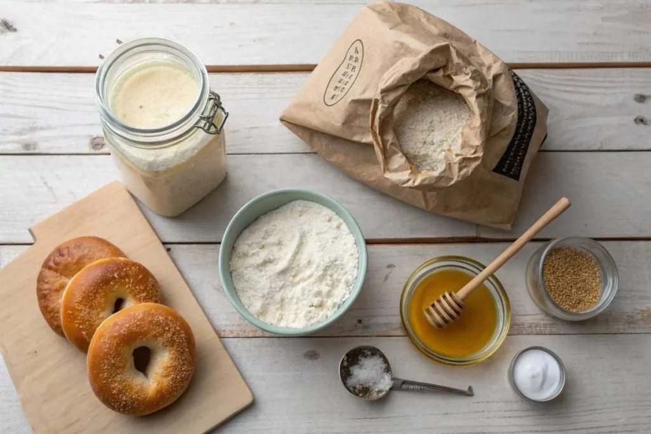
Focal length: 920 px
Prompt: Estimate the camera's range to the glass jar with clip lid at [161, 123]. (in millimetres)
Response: 821 millimetres

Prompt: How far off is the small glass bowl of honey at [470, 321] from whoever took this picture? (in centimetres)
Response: 91 centimetres

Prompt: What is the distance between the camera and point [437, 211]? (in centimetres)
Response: 92 centimetres

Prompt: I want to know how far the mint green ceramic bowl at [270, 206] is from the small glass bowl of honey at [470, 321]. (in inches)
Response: 9 inches

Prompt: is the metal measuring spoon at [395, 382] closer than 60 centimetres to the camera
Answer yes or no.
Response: no

